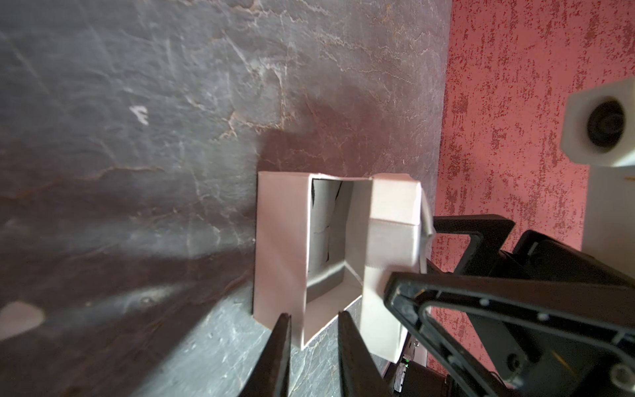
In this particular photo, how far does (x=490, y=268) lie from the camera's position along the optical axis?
0.151 metres

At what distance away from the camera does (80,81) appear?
0.061m

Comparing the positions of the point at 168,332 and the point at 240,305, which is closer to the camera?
the point at 168,332

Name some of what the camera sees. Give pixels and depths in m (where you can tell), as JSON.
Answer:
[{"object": "lid", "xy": [392, 237], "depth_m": 0.092}, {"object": "pale insert", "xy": [324, 219]}]

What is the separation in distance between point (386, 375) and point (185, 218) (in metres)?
0.350

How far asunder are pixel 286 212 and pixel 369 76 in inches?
6.26

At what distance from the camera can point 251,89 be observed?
105mm

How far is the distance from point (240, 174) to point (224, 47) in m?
0.050

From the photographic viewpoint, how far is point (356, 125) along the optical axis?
18.9cm

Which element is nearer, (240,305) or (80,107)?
(80,107)

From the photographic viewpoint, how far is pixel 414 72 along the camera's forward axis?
1.007 feet

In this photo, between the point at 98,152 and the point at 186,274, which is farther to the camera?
the point at 186,274

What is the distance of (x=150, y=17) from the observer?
2.83 inches

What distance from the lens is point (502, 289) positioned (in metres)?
0.078

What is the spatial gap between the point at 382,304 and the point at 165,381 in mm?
90

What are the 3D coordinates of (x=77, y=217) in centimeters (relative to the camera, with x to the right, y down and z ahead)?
(-6.7, 0.5, 6.3)

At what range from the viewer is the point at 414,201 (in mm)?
87

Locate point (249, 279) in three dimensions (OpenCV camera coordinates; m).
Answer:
(-0.033, 0.039, 0.114)
